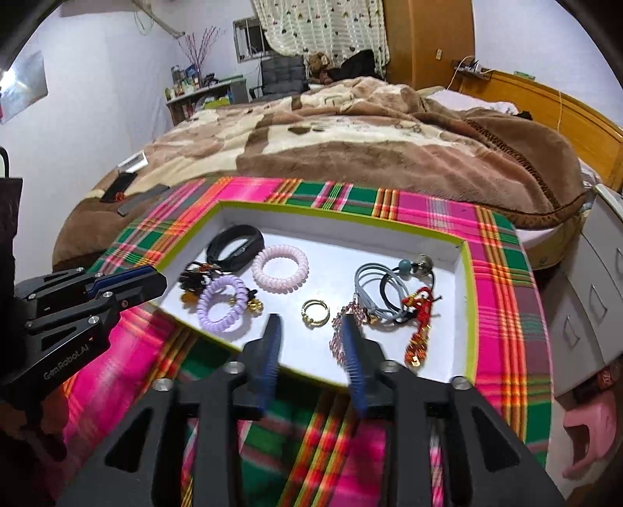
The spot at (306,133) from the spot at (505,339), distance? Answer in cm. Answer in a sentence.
Taking depth into account, the spot at (306,133) and the spot at (505,339) are 72.0 cm apart.

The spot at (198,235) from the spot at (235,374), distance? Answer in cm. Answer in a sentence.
Taking depth into account, the spot at (198,235) and the spot at (235,374) are 22.2 cm apart.

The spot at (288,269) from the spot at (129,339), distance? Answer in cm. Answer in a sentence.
Taking depth into account, the spot at (288,269) and the spot at (129,339) are 18.4 cm apart.

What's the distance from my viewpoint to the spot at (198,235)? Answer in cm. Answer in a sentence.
The range from the camera to the spot at (198,235) is 25.8 cm.

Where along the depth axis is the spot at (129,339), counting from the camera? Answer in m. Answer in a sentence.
In this image, the depth of the spot at (129,339) is roughly 0.184 m.

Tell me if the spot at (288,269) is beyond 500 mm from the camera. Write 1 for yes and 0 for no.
0

